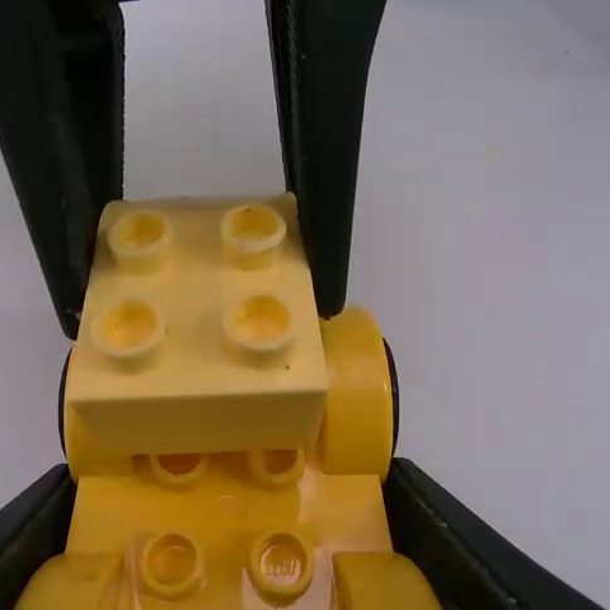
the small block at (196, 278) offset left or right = 0.5 cm to the left.
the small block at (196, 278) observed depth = 6.9 cm.
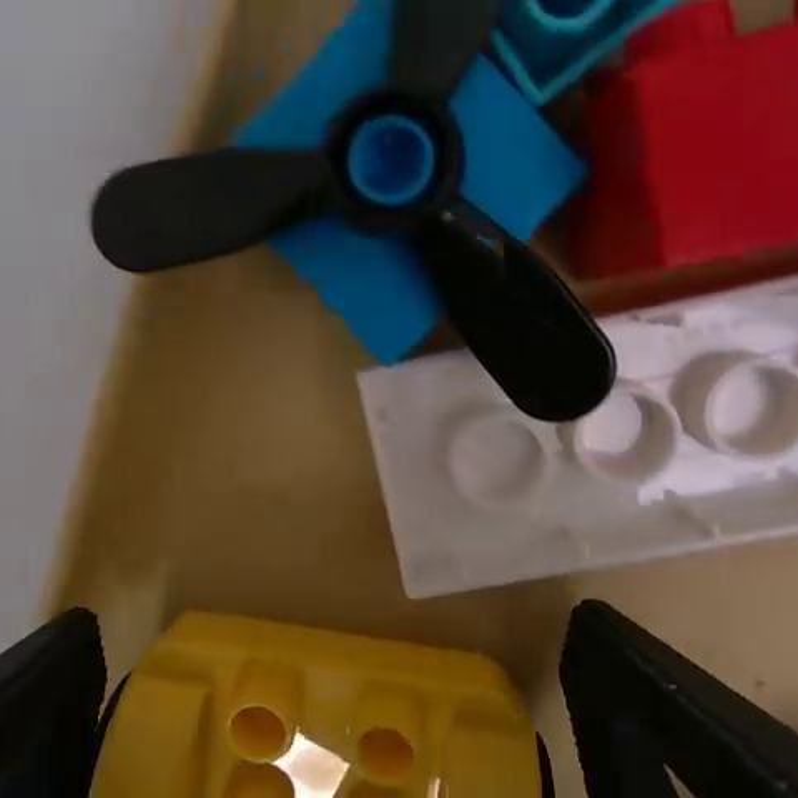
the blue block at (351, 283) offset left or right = 0.2 cm to the right.
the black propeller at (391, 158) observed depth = 6.9 cm.
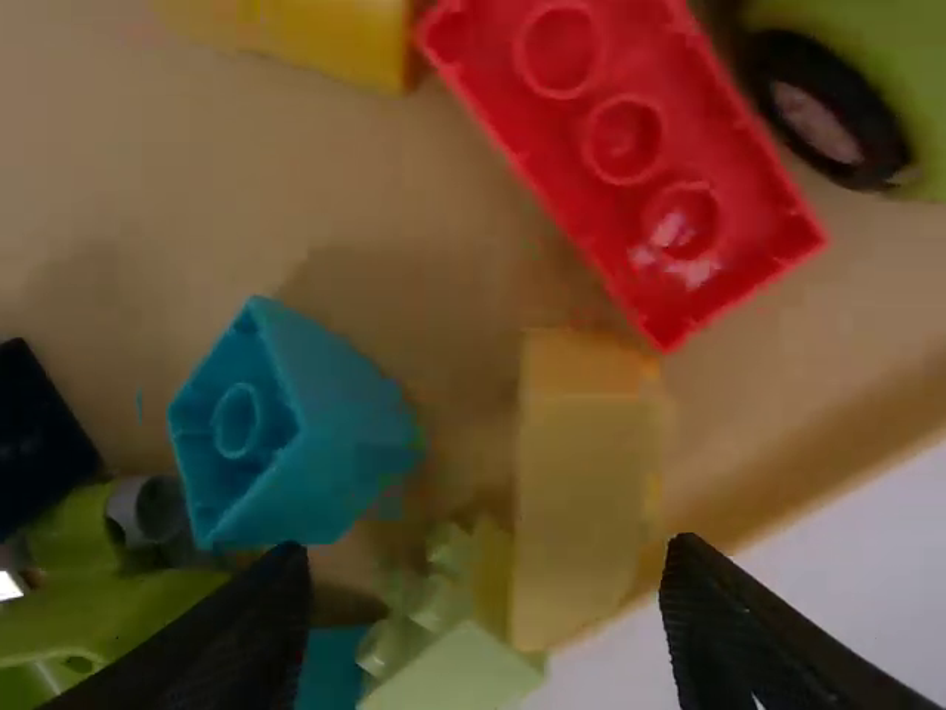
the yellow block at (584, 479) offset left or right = 1.5 cm to the right.
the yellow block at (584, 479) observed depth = 8.9 cm.
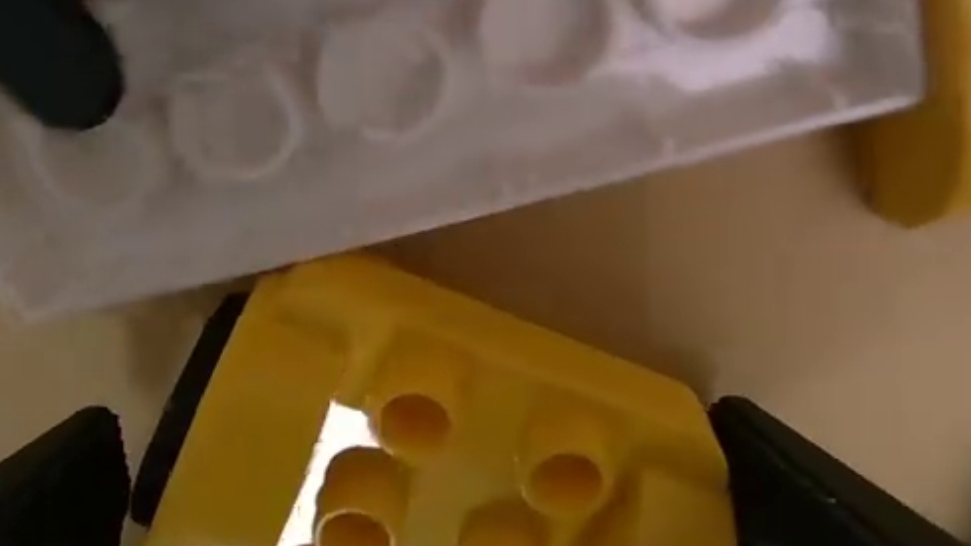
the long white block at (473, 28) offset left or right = 0.5 cm to the right.
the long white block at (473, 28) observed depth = 7.3 cm.
